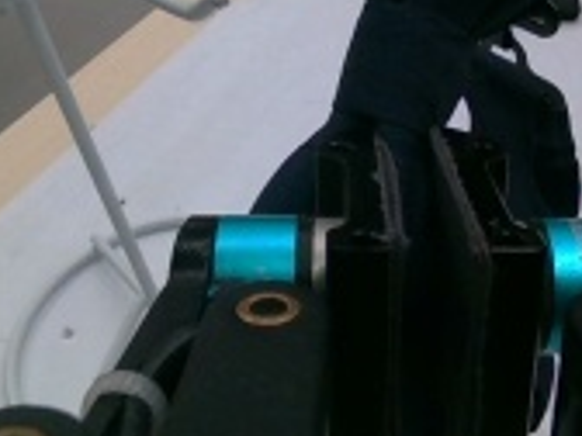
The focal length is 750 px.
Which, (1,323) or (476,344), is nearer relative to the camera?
(476,344)

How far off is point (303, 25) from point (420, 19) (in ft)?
1.392

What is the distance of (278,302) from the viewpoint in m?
0.071

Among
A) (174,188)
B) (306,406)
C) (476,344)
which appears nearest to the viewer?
(306,406)

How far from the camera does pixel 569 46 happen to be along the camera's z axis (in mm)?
454

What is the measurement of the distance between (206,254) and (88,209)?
13.17 inches

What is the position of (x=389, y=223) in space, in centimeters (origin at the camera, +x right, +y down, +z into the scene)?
(1.1, 0.0, 8.3)

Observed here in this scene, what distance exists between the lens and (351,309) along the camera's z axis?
8.0 cm

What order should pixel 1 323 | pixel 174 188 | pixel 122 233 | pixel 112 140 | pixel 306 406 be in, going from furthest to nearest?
pixel 112 140 → pixel 174 188 → pixel 1 323 → pixel 122 233 → pixel 306 406

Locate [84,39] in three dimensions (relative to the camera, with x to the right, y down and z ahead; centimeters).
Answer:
(-46.9, -41.0, 171.9)

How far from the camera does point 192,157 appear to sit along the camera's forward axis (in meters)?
0.425

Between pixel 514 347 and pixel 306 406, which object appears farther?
pixel 514 347

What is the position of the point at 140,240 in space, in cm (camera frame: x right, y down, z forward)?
(-7.5, 1.0, 38.5)

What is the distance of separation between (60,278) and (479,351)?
0.317 metres

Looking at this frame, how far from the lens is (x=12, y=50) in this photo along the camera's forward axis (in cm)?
175.8

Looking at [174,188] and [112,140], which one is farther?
[112,140]

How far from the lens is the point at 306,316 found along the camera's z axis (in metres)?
0.068

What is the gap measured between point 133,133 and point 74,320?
13.2 cm

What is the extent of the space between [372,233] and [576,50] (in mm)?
418

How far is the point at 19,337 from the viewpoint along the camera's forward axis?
1.137 feet

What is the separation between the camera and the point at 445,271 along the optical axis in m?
0.086

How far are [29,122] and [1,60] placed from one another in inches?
54.02

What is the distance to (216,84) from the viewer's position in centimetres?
46.9
